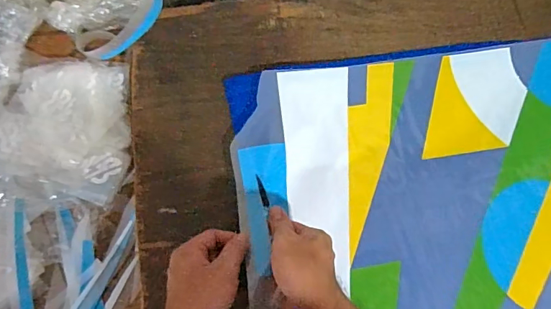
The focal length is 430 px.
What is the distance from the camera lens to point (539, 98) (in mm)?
575

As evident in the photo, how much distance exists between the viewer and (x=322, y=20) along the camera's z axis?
59.8 centimetres

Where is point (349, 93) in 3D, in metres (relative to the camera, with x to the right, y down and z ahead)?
(0.096, -0.080, 0.562)

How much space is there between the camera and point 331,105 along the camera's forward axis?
553 millimetres

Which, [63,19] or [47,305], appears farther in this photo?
[63,19]

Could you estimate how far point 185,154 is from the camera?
526mm

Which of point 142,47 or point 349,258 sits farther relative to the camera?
point 142,47

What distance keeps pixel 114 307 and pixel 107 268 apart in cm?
4.6

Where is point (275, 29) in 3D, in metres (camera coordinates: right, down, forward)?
(0.000, -0.170, 0.590)

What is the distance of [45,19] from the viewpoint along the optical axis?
573 millimetres

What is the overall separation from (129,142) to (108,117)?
0.142ft

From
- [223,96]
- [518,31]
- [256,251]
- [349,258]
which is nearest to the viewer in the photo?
[256,251]

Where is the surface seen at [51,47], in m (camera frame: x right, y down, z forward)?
(-0.303, -0.145, 0.588)

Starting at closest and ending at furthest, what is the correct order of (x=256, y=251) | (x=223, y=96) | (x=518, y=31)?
1. (x=256, y=251)
2. (x=223, y=96)
3. (x=518, y=31)

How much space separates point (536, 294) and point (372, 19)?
0.401 m

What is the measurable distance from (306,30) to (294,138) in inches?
6.34

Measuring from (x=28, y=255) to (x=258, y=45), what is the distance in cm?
37.6

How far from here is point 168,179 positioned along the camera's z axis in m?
0.513

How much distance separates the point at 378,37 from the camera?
1.973 feet

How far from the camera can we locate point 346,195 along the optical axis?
52.0cm

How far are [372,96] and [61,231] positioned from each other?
0.417 m

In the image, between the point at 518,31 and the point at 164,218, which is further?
the point at 518,31

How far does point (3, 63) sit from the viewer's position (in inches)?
21.54
